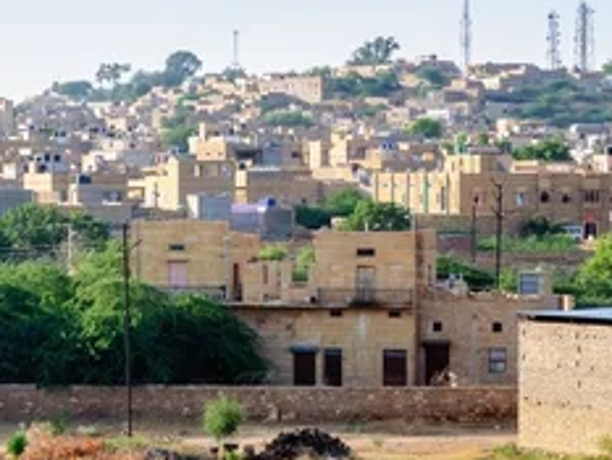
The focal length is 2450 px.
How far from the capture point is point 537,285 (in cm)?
5446

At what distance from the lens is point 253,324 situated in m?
49.2

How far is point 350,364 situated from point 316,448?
975cm

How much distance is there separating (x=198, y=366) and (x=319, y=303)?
287 cm

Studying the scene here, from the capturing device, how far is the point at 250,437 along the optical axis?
42.7 m

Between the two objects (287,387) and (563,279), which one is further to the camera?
(563,279)

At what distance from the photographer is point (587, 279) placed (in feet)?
199

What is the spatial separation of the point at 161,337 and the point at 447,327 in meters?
5.87

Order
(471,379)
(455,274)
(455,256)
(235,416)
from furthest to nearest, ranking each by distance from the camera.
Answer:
(455,256) > (455,274) > (471,379) > (235,416)

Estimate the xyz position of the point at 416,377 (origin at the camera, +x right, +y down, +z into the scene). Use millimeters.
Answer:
(2180, 2917, 48970)

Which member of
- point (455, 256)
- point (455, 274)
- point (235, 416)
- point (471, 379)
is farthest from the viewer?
point (455, 256)

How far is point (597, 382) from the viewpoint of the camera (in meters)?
40.0

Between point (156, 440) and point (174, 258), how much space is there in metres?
9.65

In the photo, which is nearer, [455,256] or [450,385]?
[450,385]

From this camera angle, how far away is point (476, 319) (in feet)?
160

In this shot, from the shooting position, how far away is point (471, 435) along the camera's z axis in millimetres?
44032

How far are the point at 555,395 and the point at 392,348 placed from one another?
8439 millimetres

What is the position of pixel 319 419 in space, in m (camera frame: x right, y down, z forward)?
(0.24, 3.47, 45.17)

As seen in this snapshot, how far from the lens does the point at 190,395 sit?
149ft

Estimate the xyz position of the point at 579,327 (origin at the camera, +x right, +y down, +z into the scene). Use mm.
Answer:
(4453, 1584, 40510)

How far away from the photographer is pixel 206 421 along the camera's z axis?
4179cm

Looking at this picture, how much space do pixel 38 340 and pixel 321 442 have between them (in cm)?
969
